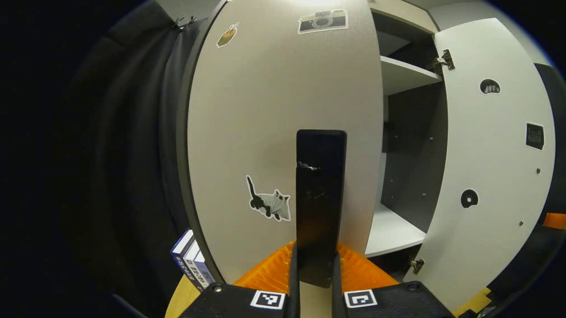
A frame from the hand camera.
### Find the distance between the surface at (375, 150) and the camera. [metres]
0.121 metres from the camera.

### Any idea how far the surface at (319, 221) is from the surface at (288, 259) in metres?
Roughly 0.041 metres.

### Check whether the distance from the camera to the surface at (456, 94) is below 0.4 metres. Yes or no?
Yes.

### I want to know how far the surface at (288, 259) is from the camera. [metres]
Roughly 0.104 metres.

